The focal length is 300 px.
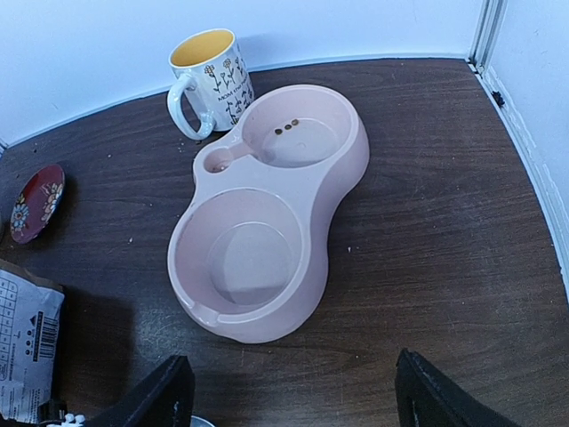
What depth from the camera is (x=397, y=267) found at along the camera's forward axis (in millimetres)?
283

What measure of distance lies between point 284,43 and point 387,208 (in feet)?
1.07

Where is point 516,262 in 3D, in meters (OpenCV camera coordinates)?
(0.246, 0.055, 0.258)

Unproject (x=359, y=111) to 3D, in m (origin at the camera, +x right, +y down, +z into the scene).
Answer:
(0.095, -0.135, 0.386)

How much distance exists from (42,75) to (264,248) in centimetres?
59.6

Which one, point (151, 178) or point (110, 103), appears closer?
point (151, 178)

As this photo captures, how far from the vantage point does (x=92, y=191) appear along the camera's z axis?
0.40 m

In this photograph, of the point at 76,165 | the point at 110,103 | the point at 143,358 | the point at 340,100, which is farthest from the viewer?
the point at 110,103

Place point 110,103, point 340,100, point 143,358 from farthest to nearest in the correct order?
point 110,103 > point 340,100 > point 143,358

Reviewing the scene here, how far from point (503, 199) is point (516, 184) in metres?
0.04

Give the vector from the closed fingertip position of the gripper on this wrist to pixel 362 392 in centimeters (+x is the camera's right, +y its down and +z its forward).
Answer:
(6.4, 10.9, 14.1)

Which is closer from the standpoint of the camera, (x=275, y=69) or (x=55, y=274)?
(x=55, y=274)

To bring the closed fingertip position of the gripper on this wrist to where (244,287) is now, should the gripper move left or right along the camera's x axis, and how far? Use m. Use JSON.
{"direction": "left", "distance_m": 0.046}

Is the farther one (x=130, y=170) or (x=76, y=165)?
(x=76, y=165)

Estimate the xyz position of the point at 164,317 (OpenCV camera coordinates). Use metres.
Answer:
(-0.135, 0.114, 0.294)

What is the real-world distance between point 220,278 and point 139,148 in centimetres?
26.5

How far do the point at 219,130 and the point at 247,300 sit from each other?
0.23 m

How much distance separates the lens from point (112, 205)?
379 millimetres

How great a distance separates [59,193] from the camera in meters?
0.41

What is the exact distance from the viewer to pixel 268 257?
30.5cm

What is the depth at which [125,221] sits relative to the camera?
36.3 centimetres

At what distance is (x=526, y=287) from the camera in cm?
24.4

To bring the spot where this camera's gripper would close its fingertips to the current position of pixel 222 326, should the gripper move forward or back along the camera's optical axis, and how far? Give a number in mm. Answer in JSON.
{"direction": "forward", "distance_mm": 147}

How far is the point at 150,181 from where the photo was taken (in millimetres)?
386

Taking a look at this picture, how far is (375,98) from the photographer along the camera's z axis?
0.40m

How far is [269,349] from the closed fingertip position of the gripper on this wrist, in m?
0.19

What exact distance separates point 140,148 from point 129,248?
0.17m
